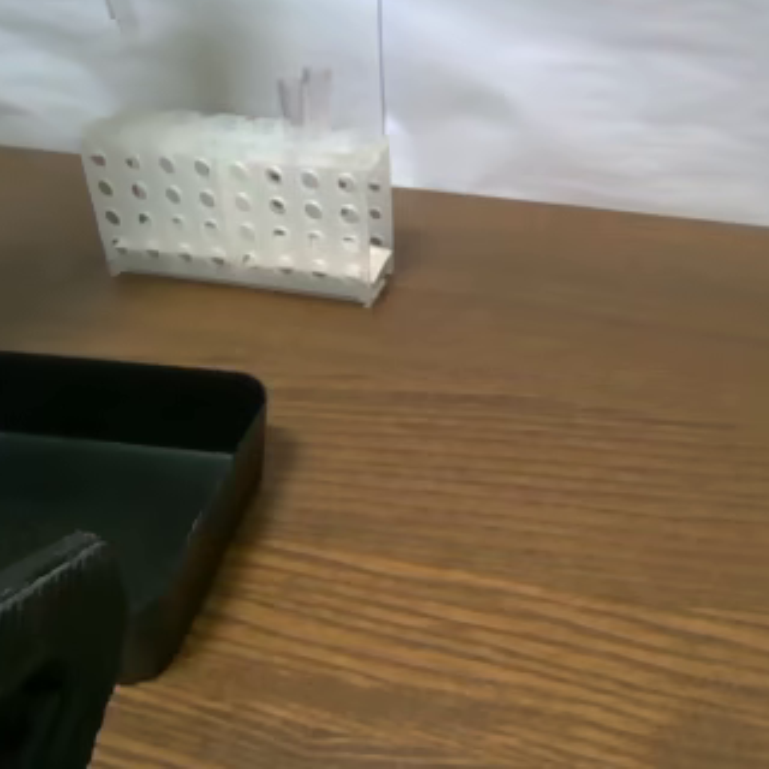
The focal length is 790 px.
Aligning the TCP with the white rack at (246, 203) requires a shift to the left.
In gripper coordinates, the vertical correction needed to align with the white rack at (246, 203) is 8 cm down.
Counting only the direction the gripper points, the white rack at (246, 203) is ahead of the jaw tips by 38 cm.
